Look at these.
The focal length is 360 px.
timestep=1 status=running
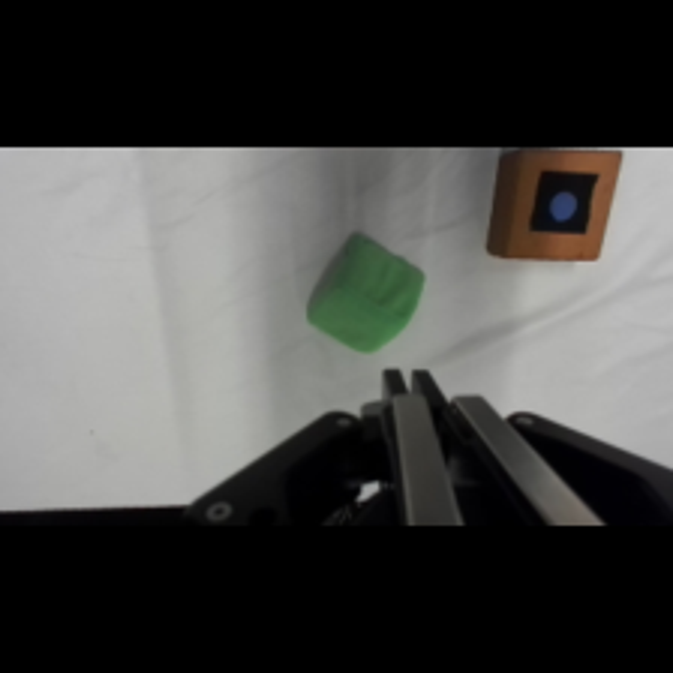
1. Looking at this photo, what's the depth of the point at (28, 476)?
0.417 meters
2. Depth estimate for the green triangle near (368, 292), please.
0.336 meters
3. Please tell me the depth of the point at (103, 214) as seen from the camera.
0.338 meters
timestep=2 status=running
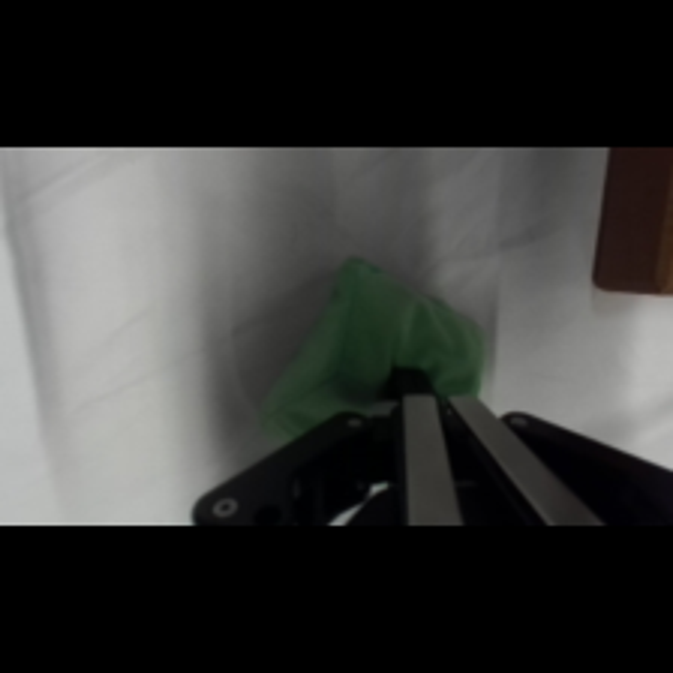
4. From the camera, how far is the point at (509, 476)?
0.081 meters
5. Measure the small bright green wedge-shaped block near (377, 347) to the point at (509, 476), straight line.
0.086 meters
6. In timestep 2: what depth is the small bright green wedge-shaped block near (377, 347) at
0.160 meters
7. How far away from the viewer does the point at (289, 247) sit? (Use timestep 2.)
0.176 meters
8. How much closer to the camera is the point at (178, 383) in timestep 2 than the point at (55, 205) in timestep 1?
0.153 meters
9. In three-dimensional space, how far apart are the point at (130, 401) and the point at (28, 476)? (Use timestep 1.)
0.161 meters
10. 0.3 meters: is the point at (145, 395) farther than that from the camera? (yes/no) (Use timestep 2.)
no
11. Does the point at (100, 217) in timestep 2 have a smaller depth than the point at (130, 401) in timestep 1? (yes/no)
yes
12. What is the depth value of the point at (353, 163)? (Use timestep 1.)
0.333 meters
